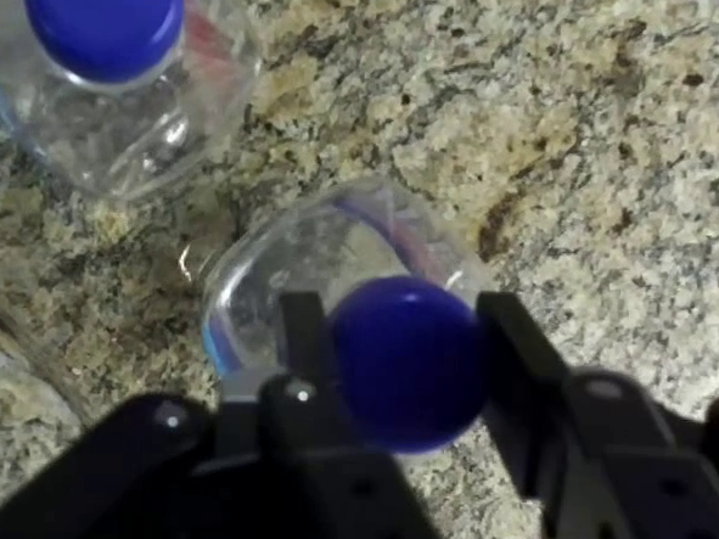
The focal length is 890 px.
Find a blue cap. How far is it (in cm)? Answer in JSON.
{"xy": [409, 372], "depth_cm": 16.0}
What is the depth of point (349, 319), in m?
0.161
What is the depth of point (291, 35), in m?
0.350
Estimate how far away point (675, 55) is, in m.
0.366
